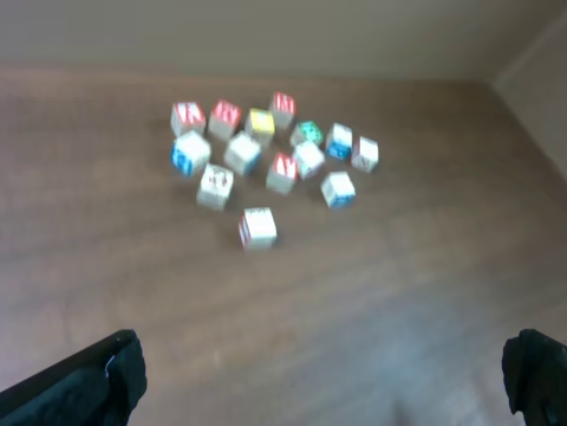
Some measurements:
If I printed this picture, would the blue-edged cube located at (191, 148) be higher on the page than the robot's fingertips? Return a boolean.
True.

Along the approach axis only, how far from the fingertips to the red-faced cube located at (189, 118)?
14.8 inches.

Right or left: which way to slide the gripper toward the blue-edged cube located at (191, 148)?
Left.

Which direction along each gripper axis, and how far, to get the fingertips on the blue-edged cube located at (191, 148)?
Left: 6.0 inches, then down: 1.9 inches, then forward: 13.4 inches.

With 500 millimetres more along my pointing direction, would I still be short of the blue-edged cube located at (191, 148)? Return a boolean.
False

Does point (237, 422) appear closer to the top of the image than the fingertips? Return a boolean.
False.

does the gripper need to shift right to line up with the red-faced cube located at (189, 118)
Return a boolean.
False

